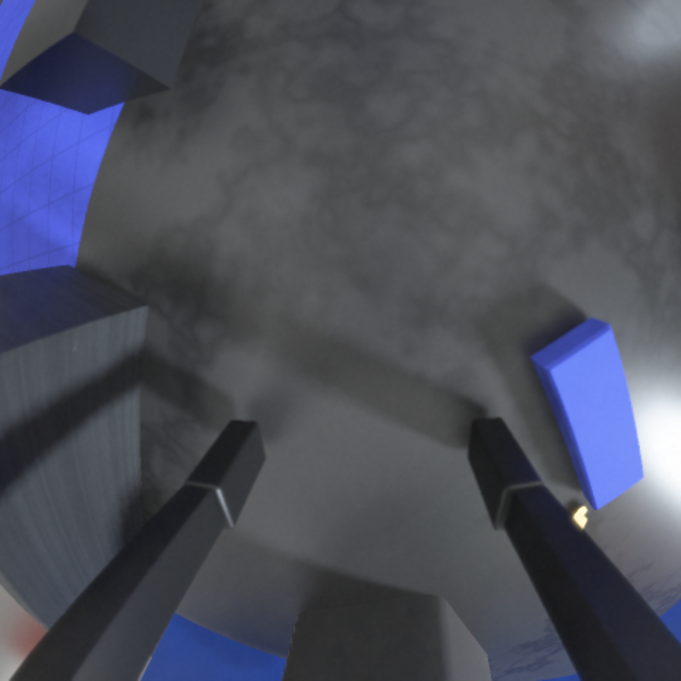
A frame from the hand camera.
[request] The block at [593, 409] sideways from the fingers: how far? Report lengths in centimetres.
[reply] right: 6.5
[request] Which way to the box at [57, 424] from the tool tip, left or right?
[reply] left
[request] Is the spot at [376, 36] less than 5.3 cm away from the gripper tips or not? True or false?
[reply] false
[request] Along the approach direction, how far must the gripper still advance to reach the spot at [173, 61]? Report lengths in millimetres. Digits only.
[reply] 7
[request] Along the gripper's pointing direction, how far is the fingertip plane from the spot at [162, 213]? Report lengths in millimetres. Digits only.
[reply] 9
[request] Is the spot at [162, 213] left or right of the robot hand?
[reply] left
